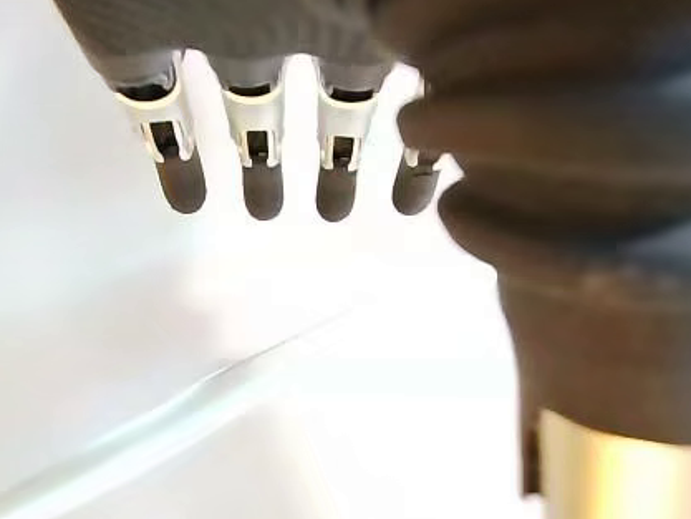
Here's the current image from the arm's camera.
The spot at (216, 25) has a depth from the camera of 114mm.
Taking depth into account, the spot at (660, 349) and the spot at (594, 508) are 49mm apart.
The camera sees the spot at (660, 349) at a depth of 95mm.
